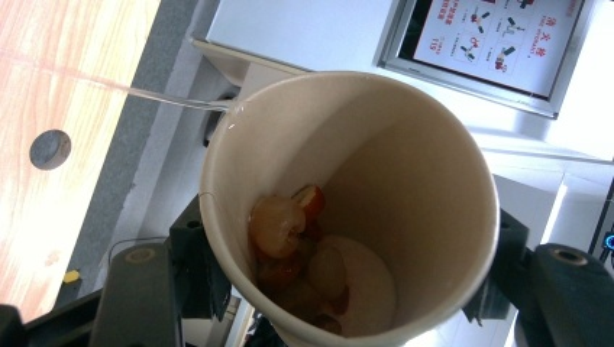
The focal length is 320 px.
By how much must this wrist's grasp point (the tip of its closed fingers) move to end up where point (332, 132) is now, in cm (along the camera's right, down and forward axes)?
(0.1, -2.4, 0.5)

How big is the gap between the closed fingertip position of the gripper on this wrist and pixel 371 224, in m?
0.043

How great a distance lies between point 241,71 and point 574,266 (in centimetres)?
184.4

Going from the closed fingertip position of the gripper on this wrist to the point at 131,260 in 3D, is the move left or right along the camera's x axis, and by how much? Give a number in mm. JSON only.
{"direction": "left", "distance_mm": 45}

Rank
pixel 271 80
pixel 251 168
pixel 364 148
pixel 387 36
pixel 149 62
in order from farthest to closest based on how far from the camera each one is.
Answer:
pixel 271 80 > pixel 387 36 > pixel 149 62 > pixel 364 148 > pixel 251 168

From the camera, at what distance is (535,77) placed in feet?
4.356

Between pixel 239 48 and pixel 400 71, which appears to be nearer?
pixel 400 71

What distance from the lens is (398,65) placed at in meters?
1.409

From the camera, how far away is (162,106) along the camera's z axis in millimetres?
1506

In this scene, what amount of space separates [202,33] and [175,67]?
21.3 cm

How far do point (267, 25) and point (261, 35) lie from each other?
0.182 feet

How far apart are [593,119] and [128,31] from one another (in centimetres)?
170.1

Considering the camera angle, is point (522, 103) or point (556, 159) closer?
point (522, 103)

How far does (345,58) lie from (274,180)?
144.9 cm

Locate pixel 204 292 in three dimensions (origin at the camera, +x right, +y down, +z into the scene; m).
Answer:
(-0.025, 0.029, 0.076)

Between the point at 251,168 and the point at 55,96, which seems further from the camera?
the point at 55,96

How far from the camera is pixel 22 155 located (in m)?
0.334

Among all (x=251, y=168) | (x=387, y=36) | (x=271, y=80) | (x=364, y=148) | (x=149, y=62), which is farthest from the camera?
(x=271, y=80)

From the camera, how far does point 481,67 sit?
1.355m

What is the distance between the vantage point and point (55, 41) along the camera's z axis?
32.8cm

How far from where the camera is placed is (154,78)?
1.384 m

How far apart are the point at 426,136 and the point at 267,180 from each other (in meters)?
0.058

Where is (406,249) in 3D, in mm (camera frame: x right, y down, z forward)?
(39, 29, 121)

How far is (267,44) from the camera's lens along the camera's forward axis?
150.4 cm

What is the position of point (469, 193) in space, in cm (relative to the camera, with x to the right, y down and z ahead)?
(4.3, 0.5, 8.1)

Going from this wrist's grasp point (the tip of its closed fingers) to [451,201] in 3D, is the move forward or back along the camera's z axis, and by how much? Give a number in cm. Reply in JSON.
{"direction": "back", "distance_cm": 2.4}

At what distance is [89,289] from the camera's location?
1.446 m
